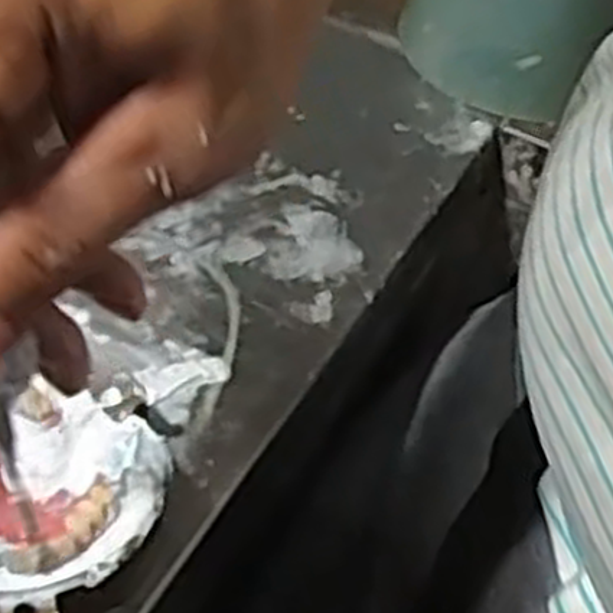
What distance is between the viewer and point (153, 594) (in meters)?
0.378

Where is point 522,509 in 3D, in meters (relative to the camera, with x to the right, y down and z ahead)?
(0.071, 0.066, 0.404)

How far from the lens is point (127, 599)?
37.7cm

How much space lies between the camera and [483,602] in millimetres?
423

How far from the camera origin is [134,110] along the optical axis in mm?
221

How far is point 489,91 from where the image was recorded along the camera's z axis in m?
0.544

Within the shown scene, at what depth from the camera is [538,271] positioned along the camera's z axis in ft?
1.090

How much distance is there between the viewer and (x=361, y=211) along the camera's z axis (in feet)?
1.638

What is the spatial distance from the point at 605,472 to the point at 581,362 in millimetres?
27

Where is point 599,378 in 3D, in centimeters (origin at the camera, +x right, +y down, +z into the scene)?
(7.2, 1.7, 29.8)

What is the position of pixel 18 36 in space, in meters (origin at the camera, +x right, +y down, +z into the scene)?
(-0.054, -0.051, 0.204)

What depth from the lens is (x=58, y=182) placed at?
0.724 feet

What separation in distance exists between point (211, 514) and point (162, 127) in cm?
20.8

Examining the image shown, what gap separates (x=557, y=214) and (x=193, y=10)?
0.146m

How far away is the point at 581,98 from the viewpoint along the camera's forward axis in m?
0.370
